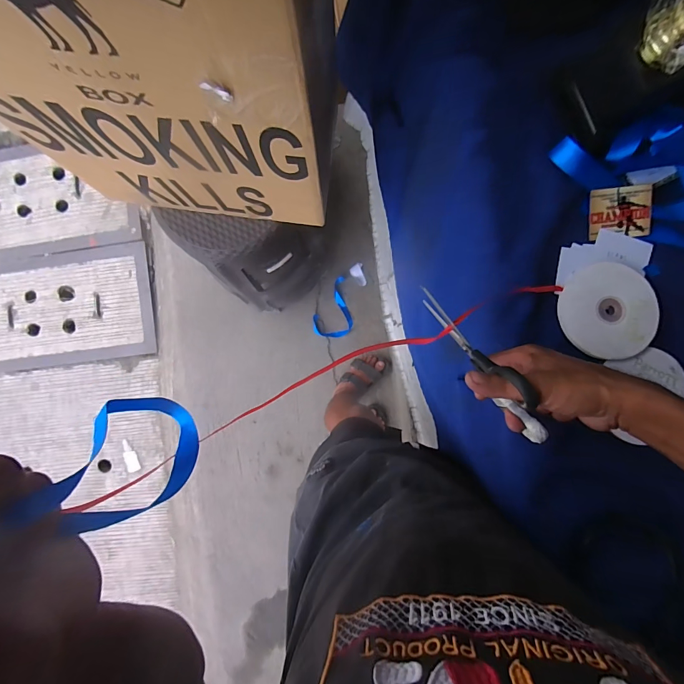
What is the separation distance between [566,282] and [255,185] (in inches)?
18.71

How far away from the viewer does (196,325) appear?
1.330m

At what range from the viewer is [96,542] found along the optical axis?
1419 mm

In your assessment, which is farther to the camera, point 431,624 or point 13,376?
point 13,376

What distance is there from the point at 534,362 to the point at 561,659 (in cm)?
20.9

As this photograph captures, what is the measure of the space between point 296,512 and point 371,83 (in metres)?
0.730

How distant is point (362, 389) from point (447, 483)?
29.99 inches

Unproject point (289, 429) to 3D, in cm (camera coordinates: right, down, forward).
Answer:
(-19.2, 32.3, 130.8)

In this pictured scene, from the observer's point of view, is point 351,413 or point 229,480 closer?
point 351,413

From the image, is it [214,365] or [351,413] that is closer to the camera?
[351,413]

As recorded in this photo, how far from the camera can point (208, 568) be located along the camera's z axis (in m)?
1.254

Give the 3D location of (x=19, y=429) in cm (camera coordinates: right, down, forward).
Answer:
(-128.7, 34.9, 141.4)

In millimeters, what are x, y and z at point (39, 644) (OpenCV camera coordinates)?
(-105, 105, 123)

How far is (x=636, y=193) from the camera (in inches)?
15.47

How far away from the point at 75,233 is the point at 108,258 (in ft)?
0.511

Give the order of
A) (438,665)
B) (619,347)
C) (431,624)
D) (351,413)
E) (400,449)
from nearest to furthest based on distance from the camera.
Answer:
(438,665) < (431,624) < (619,347) < (400,449) < (351,413)

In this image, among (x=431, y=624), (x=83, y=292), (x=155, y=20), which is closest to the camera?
(x=431, y=624)

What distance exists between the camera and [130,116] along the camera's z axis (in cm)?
43.1

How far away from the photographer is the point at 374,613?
0.253 metres

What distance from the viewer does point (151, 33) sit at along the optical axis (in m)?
0.315

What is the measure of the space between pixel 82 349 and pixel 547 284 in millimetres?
1653

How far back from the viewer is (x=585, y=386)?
283 mm

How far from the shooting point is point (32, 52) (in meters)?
0.350
